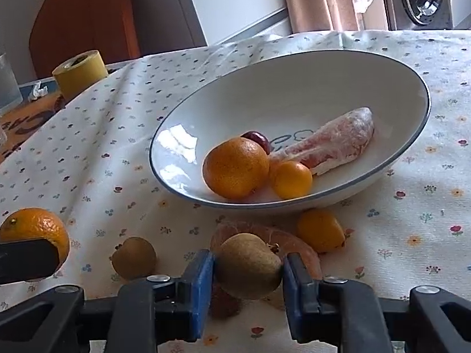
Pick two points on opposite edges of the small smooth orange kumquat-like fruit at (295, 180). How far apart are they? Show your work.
Physical span ≈ 2.7 cm
Edges: (269, 180), (312, 180)
Span in pixels = 312 - 269 = 43 px
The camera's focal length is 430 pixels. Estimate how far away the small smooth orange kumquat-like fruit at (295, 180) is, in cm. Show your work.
Depth = focal length * physical span / span in pixels = 430 * 2.7 / 43 = 27.0 cm
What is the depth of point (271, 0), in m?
1.211
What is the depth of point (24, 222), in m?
0.184
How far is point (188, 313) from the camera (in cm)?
9.4
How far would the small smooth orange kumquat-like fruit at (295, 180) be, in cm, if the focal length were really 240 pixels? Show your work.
Depth = focal length * physical span / span in pixels = 240 * 2.7 / 43 = 15.1 cm
